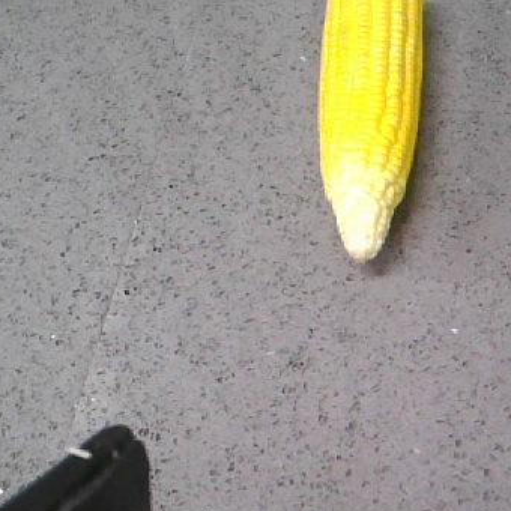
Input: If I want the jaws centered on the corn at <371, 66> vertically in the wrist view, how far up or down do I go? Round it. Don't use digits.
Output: Up by four centimetres.
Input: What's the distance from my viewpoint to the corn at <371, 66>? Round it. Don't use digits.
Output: Thirty-three centimetres.
